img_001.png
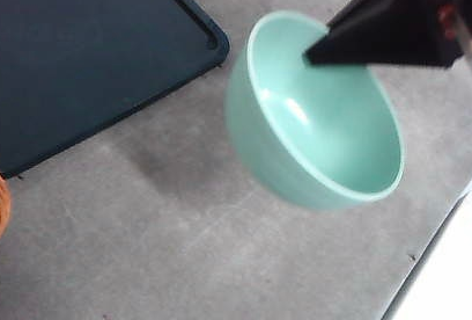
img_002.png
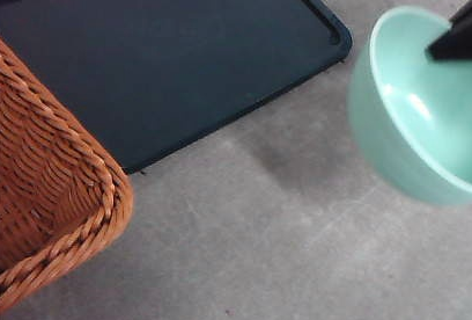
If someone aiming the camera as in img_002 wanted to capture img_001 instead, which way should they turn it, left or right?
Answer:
Right.
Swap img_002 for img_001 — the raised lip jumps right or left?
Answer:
Left.
